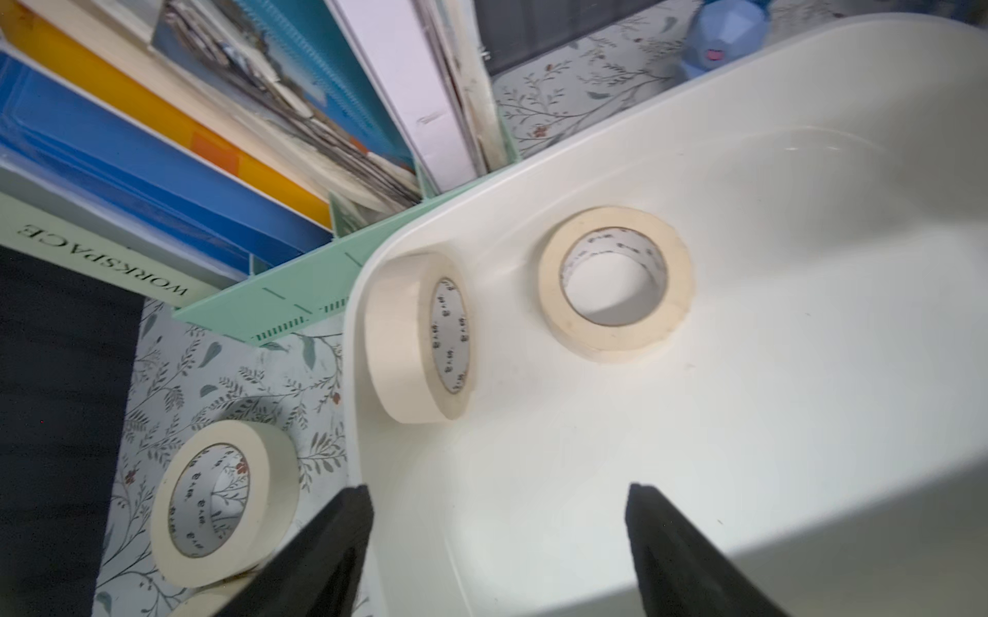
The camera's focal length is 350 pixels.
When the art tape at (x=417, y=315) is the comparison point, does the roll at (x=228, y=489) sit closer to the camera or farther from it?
Farther.
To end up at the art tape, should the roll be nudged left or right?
Right.
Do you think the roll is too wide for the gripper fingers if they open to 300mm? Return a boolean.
False
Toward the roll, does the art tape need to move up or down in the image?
Down.
